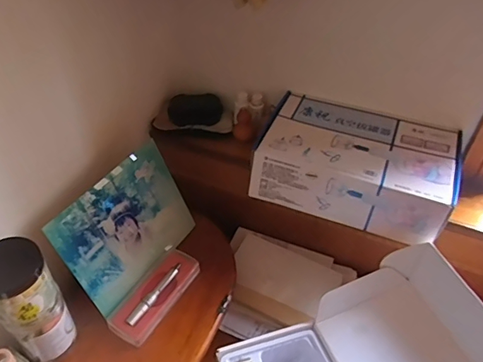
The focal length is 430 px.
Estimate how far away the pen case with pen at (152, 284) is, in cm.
72.0
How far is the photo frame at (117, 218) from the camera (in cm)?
72.2
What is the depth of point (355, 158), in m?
0.697
